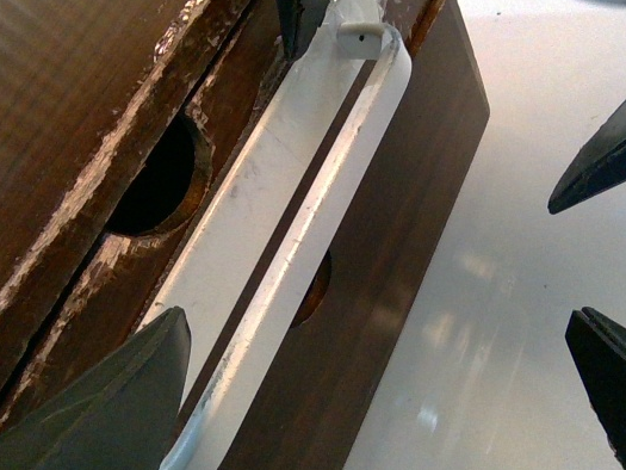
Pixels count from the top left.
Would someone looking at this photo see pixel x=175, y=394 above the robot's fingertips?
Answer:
No.
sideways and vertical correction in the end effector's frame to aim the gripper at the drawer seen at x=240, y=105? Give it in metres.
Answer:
The sideways and vertical offset from the gripper's axis to the drawer seen at x=240, y=105 is 0.038 metres left and 0.026 metres up.
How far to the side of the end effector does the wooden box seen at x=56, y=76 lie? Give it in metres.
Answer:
Roughly 0.090 metres left for the wooden box seen at x=56, y=76.
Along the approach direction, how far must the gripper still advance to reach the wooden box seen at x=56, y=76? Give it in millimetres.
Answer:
66 millimetres in the pointing direction.
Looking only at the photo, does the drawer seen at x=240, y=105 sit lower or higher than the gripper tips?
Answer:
The drawer seen at x=240, y=105 is higher in the photo.
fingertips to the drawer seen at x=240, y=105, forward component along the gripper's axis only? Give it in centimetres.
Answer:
About 7.4 centimetres along the axis.
